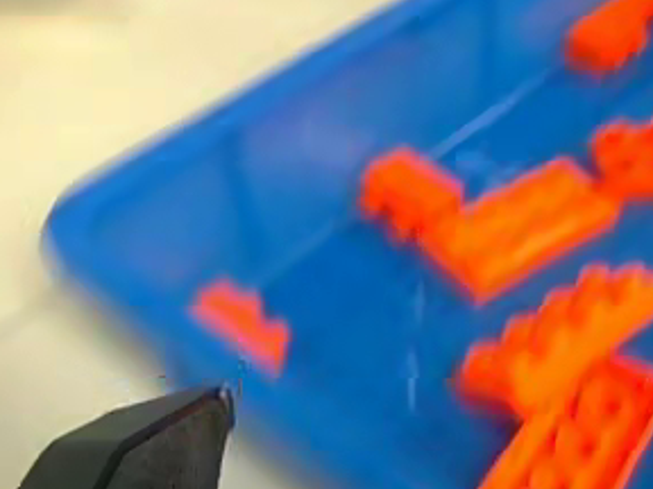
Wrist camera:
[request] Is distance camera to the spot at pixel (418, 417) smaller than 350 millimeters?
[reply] yes
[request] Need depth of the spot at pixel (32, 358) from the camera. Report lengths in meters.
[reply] 0.275 meters
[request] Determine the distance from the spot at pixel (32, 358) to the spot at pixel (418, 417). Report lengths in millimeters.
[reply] 117 millimeters
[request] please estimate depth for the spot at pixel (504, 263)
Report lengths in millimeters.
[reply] 267 millimeters
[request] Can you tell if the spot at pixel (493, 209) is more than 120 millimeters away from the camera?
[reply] yes
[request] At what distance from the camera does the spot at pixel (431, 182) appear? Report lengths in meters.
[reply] 0.290 meters
